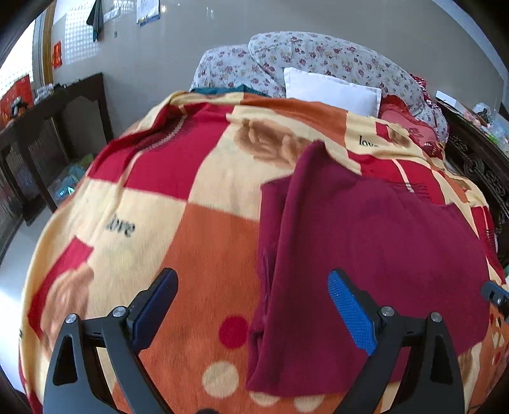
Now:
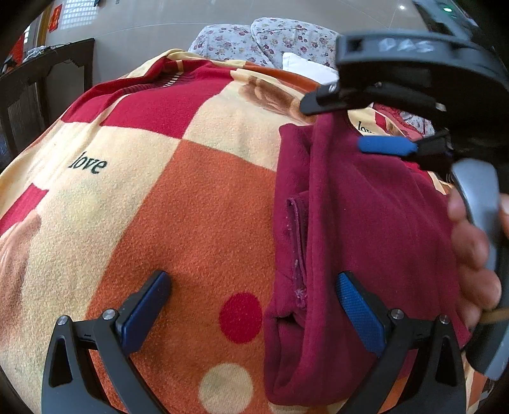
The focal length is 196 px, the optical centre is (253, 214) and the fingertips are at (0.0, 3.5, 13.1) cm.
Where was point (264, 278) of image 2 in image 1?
[251, 305]
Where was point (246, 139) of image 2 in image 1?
[236, 197]
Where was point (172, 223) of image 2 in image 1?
[186, 270]
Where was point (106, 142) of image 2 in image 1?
[131, 207]
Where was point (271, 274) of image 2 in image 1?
[256, 302]
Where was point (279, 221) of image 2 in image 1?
[259, 265]
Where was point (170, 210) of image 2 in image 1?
[184, 261]
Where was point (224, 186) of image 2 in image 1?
[221, 240]
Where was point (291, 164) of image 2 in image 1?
[269, 220]
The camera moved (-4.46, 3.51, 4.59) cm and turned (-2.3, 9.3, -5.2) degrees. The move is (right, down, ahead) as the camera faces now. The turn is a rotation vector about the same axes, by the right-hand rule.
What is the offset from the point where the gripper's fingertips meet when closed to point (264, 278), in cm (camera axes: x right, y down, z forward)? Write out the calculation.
Same point in image 1: (251, 305)
Lens distortion: small
With the camera's turn undone = (251, 305) rotated by (2.3, -9.3, 5.2) degrees = (211, 295)
Parallax in x = 211 - 264 = -53 px
Pixels from centre = 211 - 253 = -42 px
Depth = (focal length * move right - pixels from centre * move ahead) / parallax = (196 * (-4.46) - (-42) * 4.59) / (-53) = (-874.16 - (-192.78)) / (-53) = -681.38 / (-53) = 12.9 cm
Right of the camera = (x - centre x) * depth / focal length = (264 - 253) * 12.9 / 196 = 0.7 cm
Down from the camera = (y - centre y) * depth / focal length = (278 - 214) * 12.9 / 196 = 4.2 cm
Offset = (right, down, depth) - fingertips = (0.7, 4.2, 12.9) - (0.0, 3.5, 13.1) = (0.7, 0.7, -0.2) cm
Would the fingertips close on that exact spot? yes
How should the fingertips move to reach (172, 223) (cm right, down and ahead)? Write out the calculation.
Same point in image 1: (186, 270)
Lens distortion: too large to triangulate
Depth ≈ 11.9 cm
Right of the camera ≈ -5.2 cm
Down from the camera ≈ 0.6 cm
Offset = (right, down, depth) - fingertips = (-5.2, 0.6, 11.9) - (0.0, 3.5, 13.1) = (-5.2, -2.9, -1.2) cm
Would the fingertips close on that exact spot? no
